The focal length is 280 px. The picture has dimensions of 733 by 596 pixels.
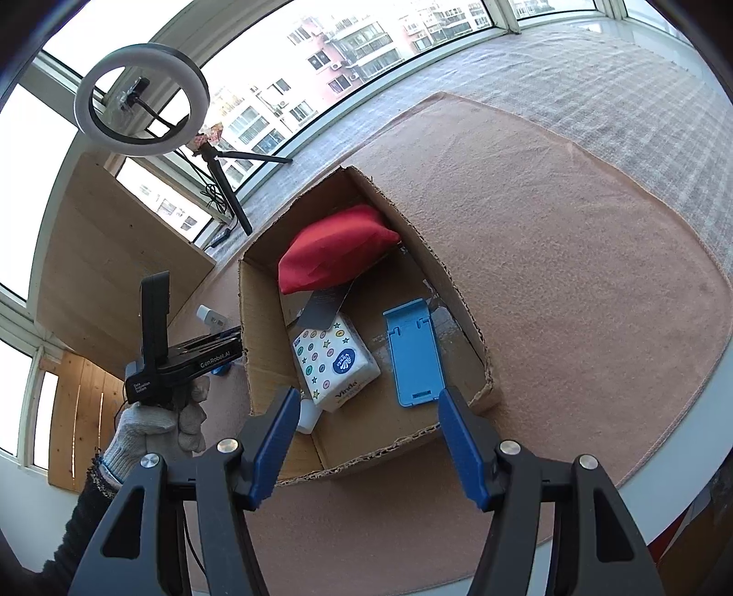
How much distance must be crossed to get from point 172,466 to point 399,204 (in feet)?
0.996

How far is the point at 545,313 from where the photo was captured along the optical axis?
17.6 cm

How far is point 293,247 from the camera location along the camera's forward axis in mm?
238

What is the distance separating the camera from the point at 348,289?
0.251 meters

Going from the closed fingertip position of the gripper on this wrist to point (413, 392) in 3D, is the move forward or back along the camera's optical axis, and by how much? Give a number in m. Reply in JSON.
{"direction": "forward", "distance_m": 0.067}

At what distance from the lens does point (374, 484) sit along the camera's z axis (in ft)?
0.637

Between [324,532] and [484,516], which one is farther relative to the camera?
[324,532]

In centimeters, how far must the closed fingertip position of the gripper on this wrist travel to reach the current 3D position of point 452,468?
9.8

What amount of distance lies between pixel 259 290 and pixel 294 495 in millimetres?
221

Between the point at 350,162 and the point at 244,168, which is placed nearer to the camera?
the point at 350,162

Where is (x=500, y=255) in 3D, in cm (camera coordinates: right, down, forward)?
(11.0, -5.2, 21.2)

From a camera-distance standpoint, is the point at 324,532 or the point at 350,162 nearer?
the point at 324,532

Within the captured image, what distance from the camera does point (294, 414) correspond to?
108 mm

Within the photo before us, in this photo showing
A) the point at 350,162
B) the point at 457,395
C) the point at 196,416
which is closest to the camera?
the point at 457,395

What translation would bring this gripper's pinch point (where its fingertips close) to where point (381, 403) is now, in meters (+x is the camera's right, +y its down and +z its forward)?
(0.010, 0.030, 0.084)

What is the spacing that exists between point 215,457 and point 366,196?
0.945 ft

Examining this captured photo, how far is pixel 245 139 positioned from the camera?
19.41 inches

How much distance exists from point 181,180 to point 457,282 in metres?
0.567

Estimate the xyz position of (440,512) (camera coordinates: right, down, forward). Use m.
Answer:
(0.051, 0.136, 0.161)

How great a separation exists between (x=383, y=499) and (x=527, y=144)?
375 millimetres

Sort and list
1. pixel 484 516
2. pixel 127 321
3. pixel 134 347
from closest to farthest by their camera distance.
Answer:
pixel 484 516
pixel 127 321
pixel 134 347

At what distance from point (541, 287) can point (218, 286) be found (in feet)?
1.594

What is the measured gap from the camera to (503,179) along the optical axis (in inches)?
9.27

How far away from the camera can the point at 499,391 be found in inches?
6.67

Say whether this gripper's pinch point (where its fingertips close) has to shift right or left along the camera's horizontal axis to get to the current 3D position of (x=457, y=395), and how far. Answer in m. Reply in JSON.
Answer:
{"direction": "right", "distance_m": 0.034}

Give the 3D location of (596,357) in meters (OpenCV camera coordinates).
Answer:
(0.155, 0.026, 0.145)

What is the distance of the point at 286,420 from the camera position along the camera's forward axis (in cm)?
9.9
